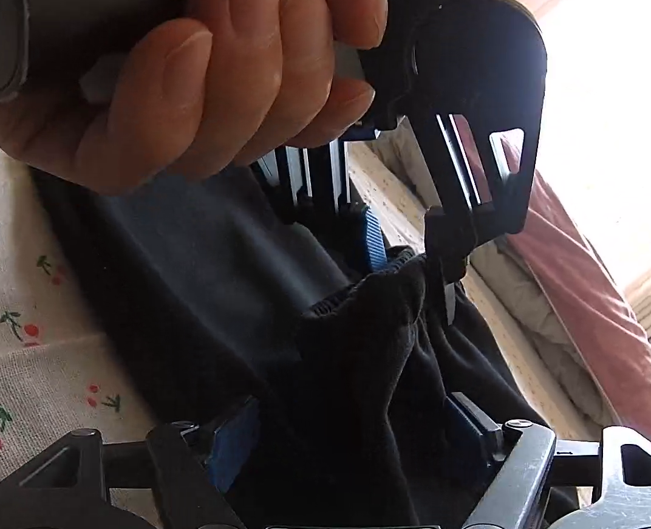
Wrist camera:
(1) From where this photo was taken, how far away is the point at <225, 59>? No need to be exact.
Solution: approx. 3 in
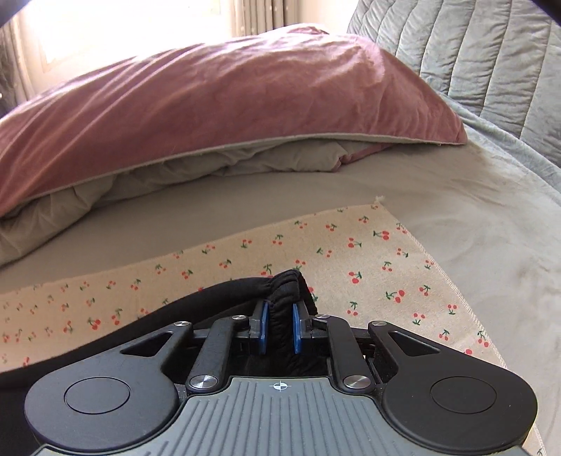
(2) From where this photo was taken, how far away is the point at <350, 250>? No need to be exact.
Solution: approx. 10 in
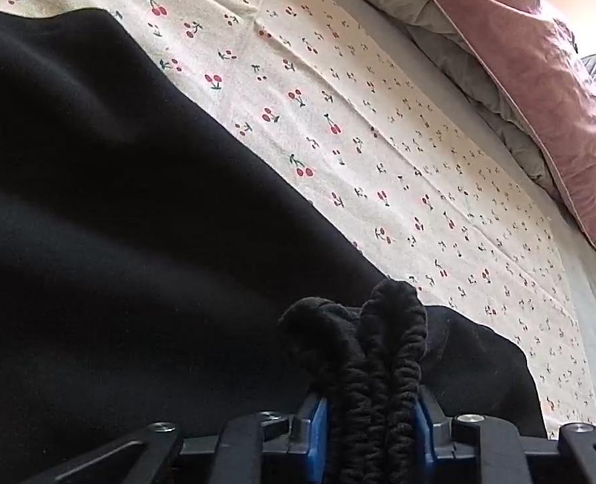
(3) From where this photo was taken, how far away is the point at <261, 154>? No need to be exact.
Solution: approx. 11 in
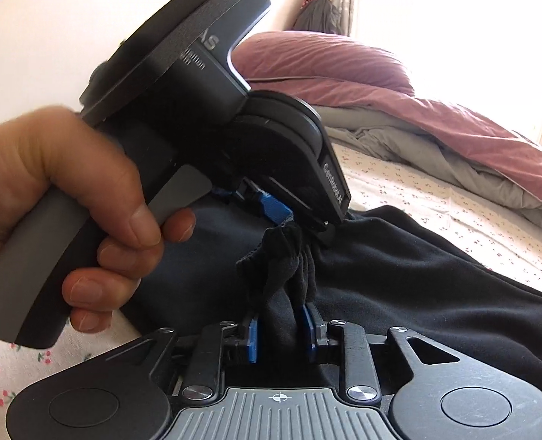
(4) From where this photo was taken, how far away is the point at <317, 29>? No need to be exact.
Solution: approx. 74 in
